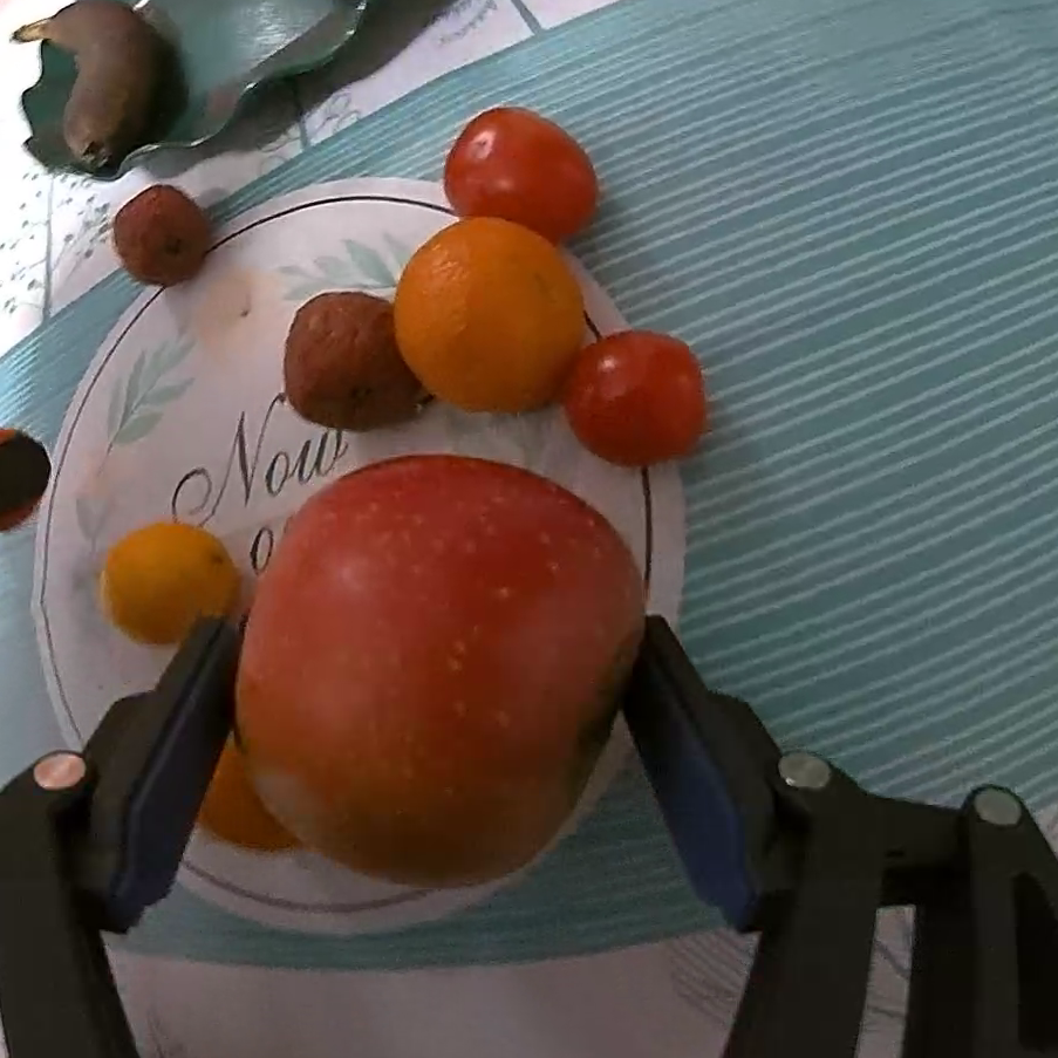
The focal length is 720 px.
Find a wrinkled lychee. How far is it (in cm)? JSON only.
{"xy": [343, 361], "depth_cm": 15.2}
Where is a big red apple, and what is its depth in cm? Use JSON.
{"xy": [436, 666], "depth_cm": 8.6}
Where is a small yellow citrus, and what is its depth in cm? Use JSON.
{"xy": [166, 580], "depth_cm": 15.9}
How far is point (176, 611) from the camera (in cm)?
15.9
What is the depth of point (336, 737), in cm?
8.6
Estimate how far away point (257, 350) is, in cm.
19.7
